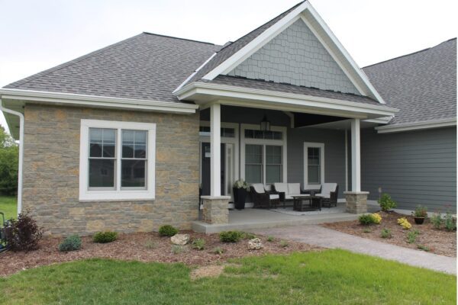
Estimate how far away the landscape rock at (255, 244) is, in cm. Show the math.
Edge pixels: (247, 244), (262, 244)
Physical size ≈ 28.7 cm
Size in the image = 262 - 247 = 15 px
Focal length ≈ 380 px
Distance = focal length · physical size / size in the image = 380 · 28.7 / 15 = 727.1 cm
